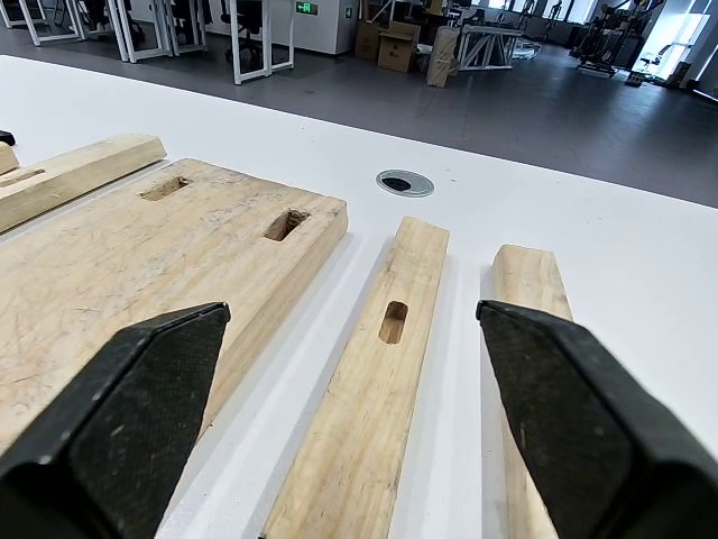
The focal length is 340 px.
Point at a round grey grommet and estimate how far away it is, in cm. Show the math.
Location: (399, 182)
Edges: (376, 178), (433, 188)
Apparent span = sqrt((433 - 376)**2 + (188 - 178)**2) = 58 px
Actual span ~ 5.9 cm
Depth = focal length * actual span / apparent span = 340 * 5.9 / 58 = 34.6 cm
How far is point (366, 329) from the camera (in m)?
0.16
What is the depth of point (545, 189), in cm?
37.0
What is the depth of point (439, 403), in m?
0.16
